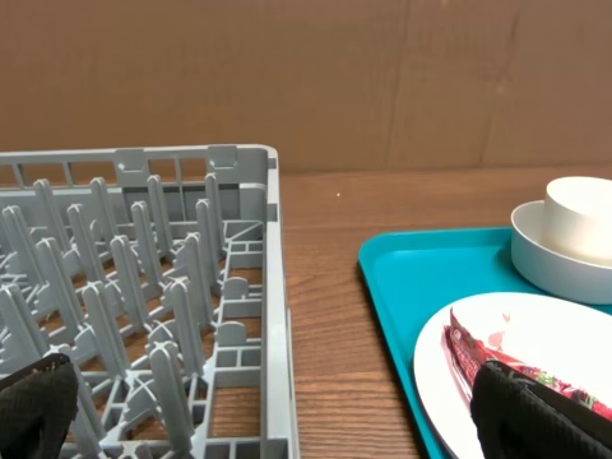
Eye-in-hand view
[request] Which would the camera see as farther away: the spot at (145,293) or the wrapper at (480,347)? Reply in plain English.
[reply] The farther one is the spot at (145,293).
[request] For this image, is the spot at (437,291) less than 290mm away from the camera? Yes or no?
[reply] No
[request] In this picture, how far from the camera is the spot at (462,138)? Reply in plain English.
[reply] About 619mm.
